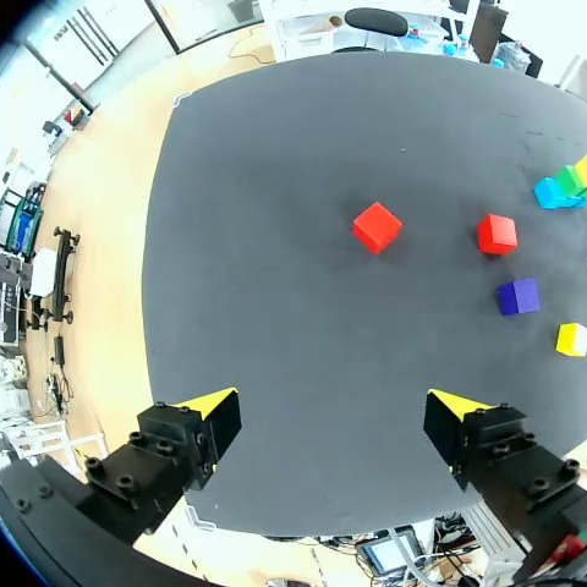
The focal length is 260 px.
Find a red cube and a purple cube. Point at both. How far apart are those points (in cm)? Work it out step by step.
Red cube: pixel (374, 226), depth ≈ 20.9 cm
Purple cube: pixel (519, 296), depth ≈ 18.9 cm
Difference in the image plane ≈ 14.6 cm
Depth difference = 20.9 - 18.9 = 2.0 cm
Distance = sqrt(difference in the image plane^2 + depth difference^2) = sqrt(14.6^2 + 2.0^2) = 14.7 cm
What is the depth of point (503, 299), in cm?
21.2
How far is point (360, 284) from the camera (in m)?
0.231
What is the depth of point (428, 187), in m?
0.241
